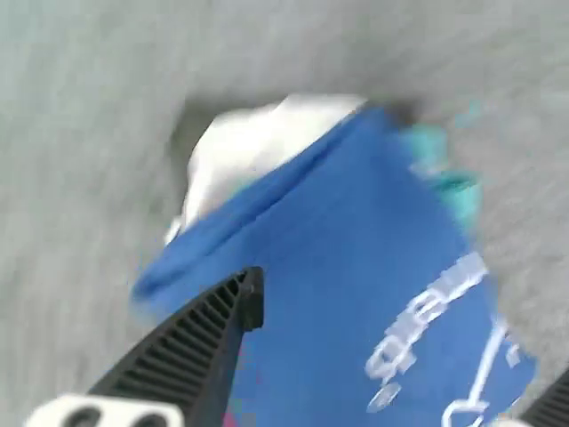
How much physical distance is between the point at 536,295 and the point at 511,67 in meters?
0.161

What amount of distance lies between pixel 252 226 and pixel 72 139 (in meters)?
0.145

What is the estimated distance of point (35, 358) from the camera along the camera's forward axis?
0.245 meters

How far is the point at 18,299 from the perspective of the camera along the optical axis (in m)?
0.245

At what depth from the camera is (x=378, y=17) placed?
280 millimetres

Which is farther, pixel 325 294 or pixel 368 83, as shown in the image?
pixel 368 83

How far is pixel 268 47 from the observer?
0.890 ft

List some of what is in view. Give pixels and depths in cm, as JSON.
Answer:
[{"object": "blue shirt", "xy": [356, 223], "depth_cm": 19.7}]

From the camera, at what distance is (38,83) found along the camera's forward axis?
0.256 metres

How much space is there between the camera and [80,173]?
9.94 inches

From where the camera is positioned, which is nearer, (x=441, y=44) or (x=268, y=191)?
(x=268, y=191)

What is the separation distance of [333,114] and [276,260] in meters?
0.100

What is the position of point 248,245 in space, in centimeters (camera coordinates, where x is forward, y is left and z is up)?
(19.1, 2.1, -1.5)

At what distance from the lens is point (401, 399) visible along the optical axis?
0.638 ft

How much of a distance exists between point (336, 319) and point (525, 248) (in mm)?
166

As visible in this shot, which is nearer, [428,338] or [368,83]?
[428,338]

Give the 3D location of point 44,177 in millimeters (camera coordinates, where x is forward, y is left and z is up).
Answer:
(251, 155, 23)

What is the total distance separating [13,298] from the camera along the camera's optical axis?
24.5 cm
